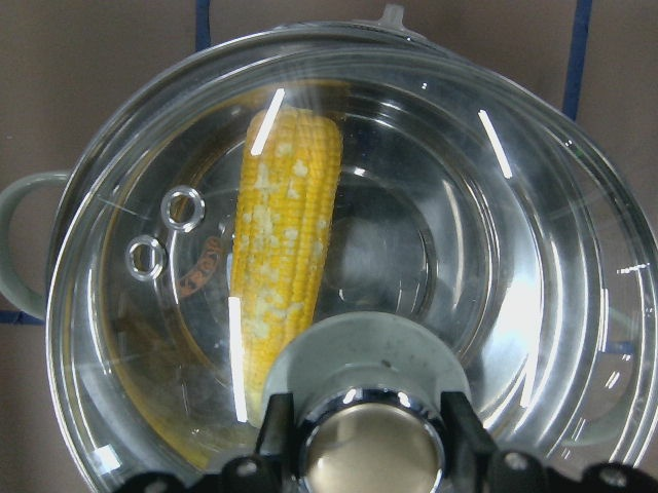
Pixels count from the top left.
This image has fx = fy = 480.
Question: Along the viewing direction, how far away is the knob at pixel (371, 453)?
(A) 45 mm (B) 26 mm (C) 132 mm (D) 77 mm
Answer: (C)

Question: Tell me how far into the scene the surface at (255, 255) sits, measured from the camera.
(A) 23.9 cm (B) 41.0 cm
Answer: (A)

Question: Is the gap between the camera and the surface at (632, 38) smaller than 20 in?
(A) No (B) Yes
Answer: (B)

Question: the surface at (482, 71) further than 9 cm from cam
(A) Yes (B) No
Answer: (A)

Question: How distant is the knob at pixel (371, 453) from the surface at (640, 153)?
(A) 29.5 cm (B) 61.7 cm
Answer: (A)

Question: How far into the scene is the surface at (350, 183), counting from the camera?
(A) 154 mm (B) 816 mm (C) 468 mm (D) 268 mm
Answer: (D)

